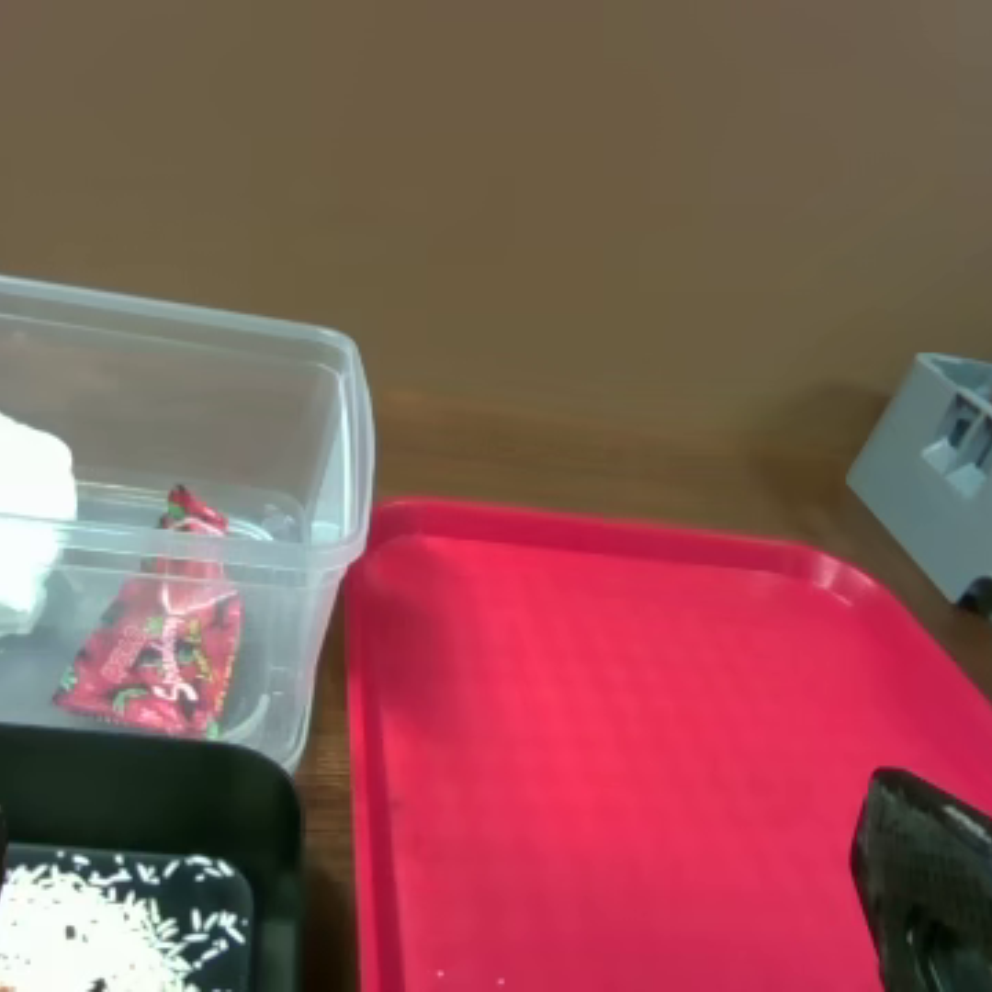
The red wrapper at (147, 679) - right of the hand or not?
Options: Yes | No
No
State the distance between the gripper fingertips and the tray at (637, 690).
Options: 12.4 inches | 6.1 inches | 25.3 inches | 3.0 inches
12.4 inches
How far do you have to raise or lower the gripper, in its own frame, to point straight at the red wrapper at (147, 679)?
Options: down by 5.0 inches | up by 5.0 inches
down by 5.0 inches
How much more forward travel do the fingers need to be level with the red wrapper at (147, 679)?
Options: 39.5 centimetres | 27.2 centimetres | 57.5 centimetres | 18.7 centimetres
18.7 centimetres
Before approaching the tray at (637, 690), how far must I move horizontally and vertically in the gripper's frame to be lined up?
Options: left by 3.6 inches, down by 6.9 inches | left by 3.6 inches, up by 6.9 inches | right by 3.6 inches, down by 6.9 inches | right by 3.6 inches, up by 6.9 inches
right by 3.6 inches, down by 6.9 inches
